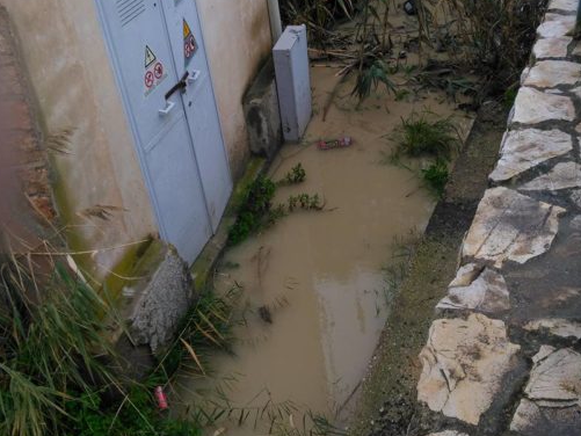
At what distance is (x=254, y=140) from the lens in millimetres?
5314

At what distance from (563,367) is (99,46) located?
2343 mm

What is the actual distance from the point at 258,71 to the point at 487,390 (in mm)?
3693

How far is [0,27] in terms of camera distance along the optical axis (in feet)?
8.58

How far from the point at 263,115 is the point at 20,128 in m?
2.56

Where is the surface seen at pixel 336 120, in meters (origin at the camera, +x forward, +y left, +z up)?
(5.89, -0.39, 0.81)

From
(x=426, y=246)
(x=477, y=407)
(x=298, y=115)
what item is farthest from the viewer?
(x=298, y=115)

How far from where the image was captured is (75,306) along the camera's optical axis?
2.98 m

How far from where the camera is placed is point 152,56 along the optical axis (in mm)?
3704

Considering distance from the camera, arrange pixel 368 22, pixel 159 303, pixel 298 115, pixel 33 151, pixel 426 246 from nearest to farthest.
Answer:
pixel 33 151, pixel 159 303, pixel 426 246, pixel 298 115, pixel 368 22

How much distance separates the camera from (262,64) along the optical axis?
550 centimetres

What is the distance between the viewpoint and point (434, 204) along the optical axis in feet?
16.0

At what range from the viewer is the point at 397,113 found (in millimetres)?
5825

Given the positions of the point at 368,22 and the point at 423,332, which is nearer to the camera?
the point at 423,332

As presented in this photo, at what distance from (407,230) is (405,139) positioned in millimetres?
996

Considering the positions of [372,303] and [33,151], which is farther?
[372,303]

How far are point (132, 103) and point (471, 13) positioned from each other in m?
3.33

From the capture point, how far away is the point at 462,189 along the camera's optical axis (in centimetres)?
469

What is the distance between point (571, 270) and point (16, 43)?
2.22 meters

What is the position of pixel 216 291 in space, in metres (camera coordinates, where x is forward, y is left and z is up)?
(4.37, 0.45, -0.45)

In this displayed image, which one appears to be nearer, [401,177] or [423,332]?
[423,332]

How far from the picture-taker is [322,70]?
6.56m

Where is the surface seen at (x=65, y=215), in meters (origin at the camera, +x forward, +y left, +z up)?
(3.07, 0.96, 0.01)
